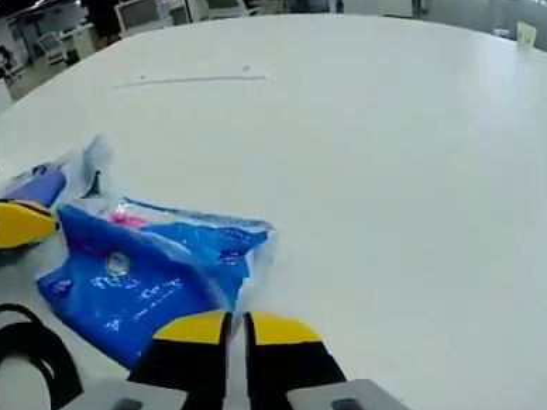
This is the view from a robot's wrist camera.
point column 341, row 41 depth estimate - 51.4 cm
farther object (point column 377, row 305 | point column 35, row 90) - point column 35, row 90
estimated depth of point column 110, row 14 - 232.0 cm
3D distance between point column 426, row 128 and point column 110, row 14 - 336.8 cm
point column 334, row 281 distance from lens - 16.2 cm
